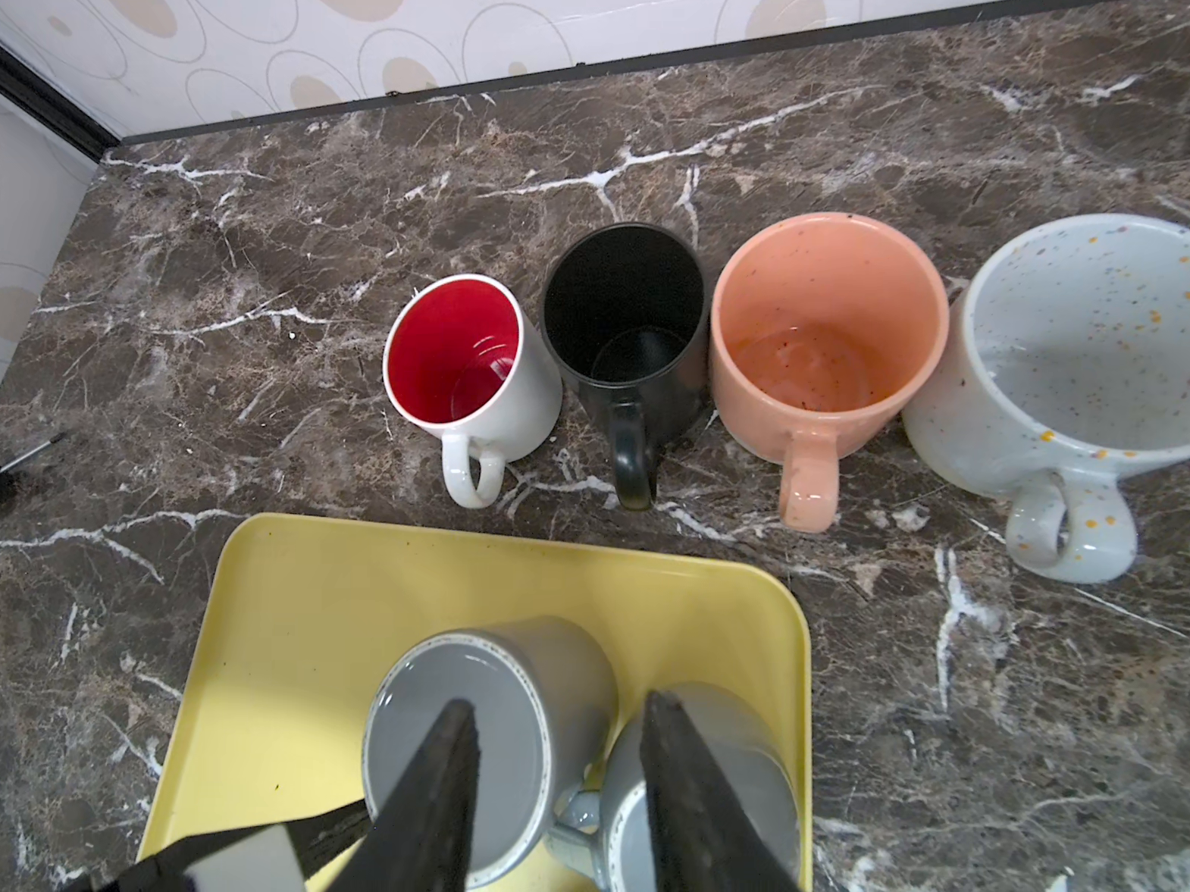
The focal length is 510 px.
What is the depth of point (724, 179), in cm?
35.1
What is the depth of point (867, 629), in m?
0.26
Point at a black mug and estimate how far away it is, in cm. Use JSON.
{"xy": [624, 299], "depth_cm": 29.4}
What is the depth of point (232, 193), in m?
0.50
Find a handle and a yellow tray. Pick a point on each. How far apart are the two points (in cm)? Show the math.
Handle: pixel (1079, 496), depth ≈ 17.7 cm
Yellow tray: pixel (331, 593), depth ≈ 34.0 cm
Gap in the image plane ≈ 34.4 cm
Depth gap = 34.0 - 17.7 = 16.3 cm
Total distance = √(gap in the image plane² + depth gap²) = √(34.4² + 16.3²) = 38.1 cm
